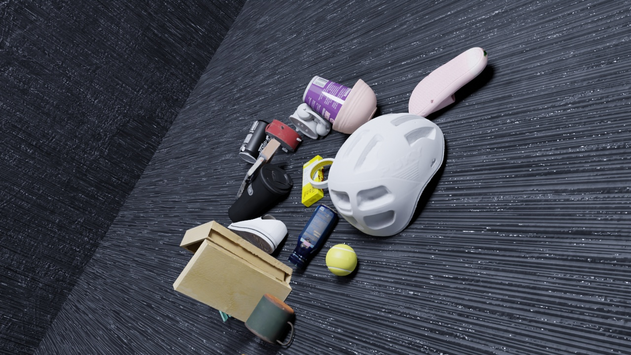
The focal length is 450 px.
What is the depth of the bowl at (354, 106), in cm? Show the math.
Edges: (366, 83), (338, 131)
Real span: about 14.7 cm
Span in the image = sqrt((366 - 338)^2 + (131 - 83)^2) = 56 px
Depth = focal length * real span / span in the image = 450 * 14.7 / 56 = 118.1 cm
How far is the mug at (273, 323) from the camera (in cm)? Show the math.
Edges: (251, 312), (292, 340)
Real span: about 10.9 cm
Span in the image = sqrt((292 - 251)^2 + (340 - 312)^2) = 50 px
Depth = focal length * real span / span in the image = 450 * 10.9 / 50 = 98.1 cm
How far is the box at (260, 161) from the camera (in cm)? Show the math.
Edges: (277, 140), (237, 193)
Real span: about 20.8 cm
Span in the image = sqrt((277 - 237)^2 + (193 - 140)^2) = 66 px
Depth = focal length * real span / span in the image = 450 * 20.8 / 66 = 141.8 cm
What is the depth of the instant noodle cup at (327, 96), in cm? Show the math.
Edges: (306, 86), (342, 105)
Real span: about 11.4 cm
Span in the image = sqrt((342 - 306)^2 + (105 - 86)^2) = 41 px
Depth = focal length * real span / span in the image = 450 * 11.4 / 41 = 125.1 cm
